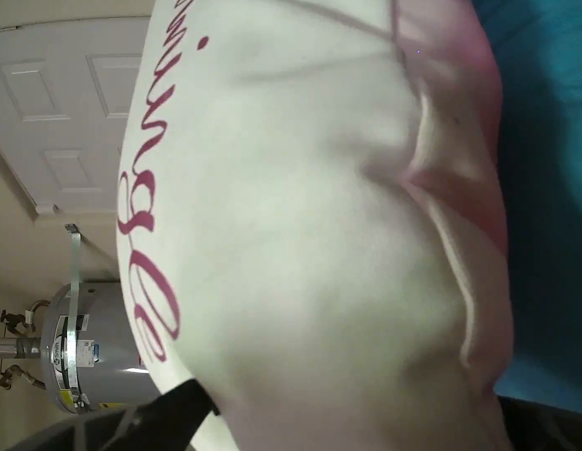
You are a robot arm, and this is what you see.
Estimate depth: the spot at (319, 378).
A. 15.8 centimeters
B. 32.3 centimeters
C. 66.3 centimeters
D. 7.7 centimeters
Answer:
D
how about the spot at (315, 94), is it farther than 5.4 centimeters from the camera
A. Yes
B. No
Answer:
A
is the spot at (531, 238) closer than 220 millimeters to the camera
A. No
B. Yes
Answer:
B
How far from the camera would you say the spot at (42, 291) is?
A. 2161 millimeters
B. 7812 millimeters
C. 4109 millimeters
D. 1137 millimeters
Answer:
A
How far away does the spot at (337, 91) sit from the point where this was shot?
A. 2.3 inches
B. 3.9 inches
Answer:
B
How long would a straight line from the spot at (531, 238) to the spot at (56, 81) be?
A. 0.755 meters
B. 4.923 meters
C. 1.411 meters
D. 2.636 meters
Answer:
C
